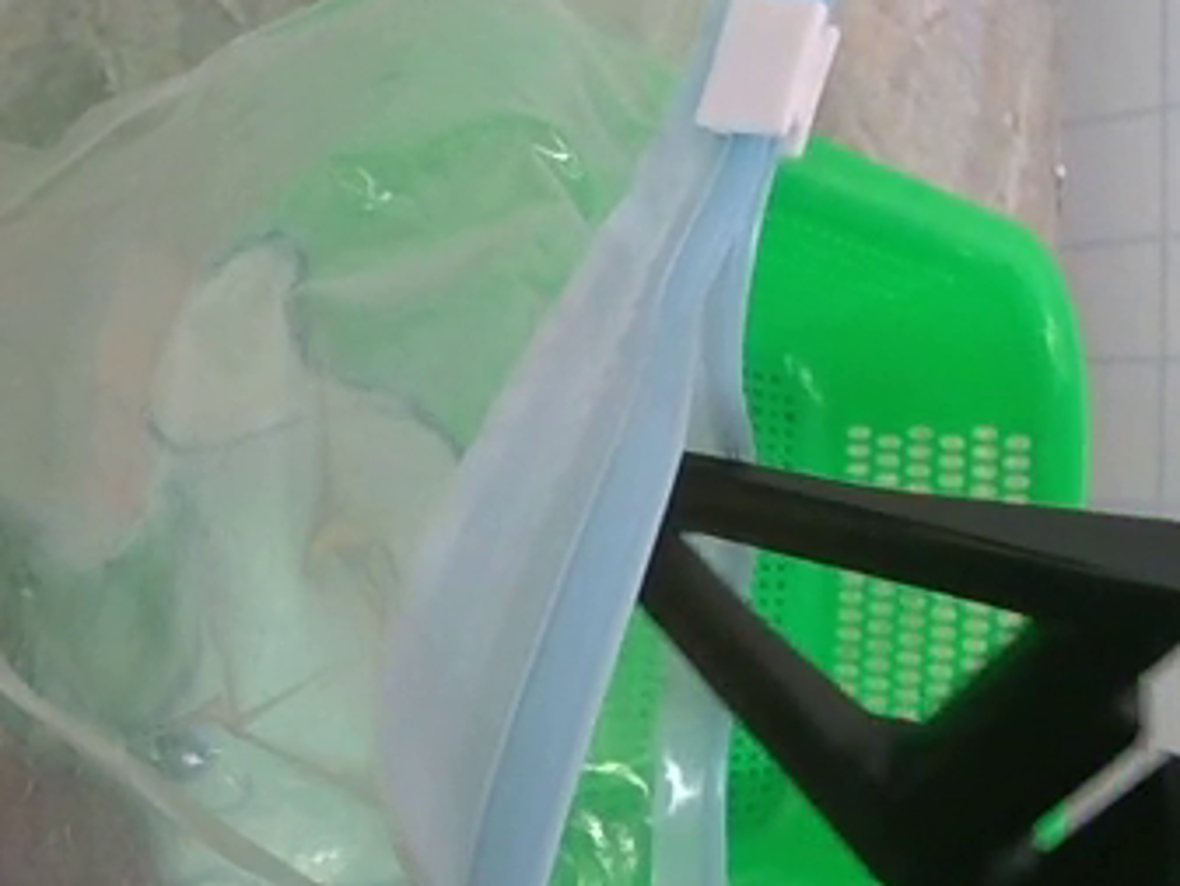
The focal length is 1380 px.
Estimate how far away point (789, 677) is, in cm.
18.9
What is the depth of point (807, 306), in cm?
50.3
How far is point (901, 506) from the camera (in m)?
0.173
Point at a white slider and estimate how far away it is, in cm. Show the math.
Position in the image: (772, 64)
Opposite edges: (714, 51), (825, 83)
Apparent size = √((825 − 714)² + (83 − 51)²) = 116 px
Actual size ≈ 1.3 cm
Depth = focal length × actual size / apparent size = 1380 × 1.3 / 116 = 15.5 cm
